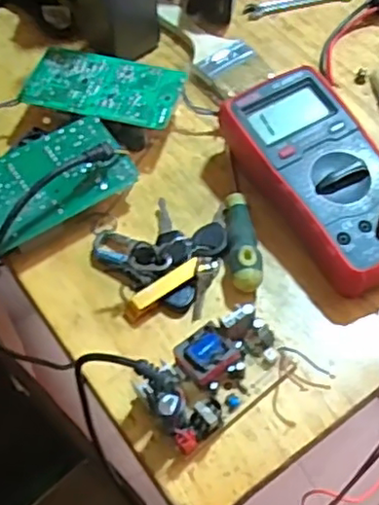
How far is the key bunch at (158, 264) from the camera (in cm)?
45.8
